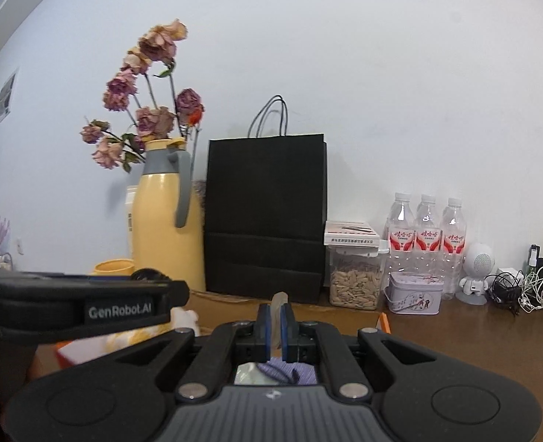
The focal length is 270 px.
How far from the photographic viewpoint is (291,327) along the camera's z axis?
0.098 metres

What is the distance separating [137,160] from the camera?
569 millimetres

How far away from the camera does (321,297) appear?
546 mm

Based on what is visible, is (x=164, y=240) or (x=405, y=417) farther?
(x=164, y=240)

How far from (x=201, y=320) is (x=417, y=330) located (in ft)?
1.185

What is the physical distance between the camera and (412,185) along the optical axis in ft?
1.830

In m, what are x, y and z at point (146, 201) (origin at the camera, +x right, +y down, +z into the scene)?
(-0.219, -0.037, 0.444)

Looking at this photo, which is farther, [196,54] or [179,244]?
[196,54]

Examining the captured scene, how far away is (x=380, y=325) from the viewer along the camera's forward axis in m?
0.298

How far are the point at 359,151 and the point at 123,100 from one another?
0.565 m

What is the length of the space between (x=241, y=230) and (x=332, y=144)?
0.281m

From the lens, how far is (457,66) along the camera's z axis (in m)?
0.483

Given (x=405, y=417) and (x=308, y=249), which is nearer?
(x=405, y=417)

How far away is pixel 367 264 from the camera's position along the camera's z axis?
1.563 feet

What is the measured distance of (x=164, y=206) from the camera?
442mm

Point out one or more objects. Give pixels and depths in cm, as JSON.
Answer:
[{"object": "black paper bag", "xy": [265, 215], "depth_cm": 54.5}]

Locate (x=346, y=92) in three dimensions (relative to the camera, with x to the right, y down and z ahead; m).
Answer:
(0.173, -0.301, 0.574)

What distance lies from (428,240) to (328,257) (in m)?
0.223
